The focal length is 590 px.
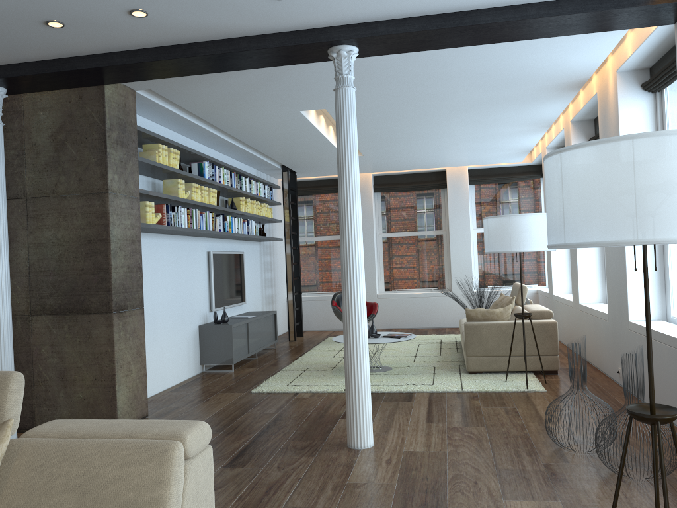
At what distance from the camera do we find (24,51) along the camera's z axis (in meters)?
4.33

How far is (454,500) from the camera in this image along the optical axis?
324 centimetres

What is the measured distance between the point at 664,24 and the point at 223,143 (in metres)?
5.37

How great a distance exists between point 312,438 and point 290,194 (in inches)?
264

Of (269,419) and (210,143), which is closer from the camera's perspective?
(269,419)

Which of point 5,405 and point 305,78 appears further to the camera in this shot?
point 305,78

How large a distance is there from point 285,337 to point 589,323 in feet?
17.9

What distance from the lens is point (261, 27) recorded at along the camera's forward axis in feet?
13.4

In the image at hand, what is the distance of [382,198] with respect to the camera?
11.7 meters

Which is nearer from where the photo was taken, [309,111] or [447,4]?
[447,4]

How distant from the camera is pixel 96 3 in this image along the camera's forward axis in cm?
361

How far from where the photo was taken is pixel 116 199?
16.4 ft

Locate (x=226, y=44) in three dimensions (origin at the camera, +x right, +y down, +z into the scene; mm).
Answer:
(-814, -1520, 4258)

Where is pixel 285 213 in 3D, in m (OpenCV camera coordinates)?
(-0.91, -0.70, 10.16)

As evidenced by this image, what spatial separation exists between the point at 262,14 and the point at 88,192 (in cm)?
219

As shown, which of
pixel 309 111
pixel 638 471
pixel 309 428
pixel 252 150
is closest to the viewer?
pixel 638 471

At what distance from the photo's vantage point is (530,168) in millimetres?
11045

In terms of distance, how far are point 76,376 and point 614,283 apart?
200 inches

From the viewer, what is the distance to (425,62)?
4.97 m

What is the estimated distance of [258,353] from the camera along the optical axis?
892 cm

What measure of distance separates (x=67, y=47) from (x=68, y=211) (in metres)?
1.36

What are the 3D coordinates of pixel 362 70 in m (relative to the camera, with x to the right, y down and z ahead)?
(0.21, -1.60, 5.10)

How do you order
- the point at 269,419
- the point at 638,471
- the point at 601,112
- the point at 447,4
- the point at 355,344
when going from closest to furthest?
the point at 638,471, the point at 447,4, the point at 355,344, the point at 269,419, the point at 601,112
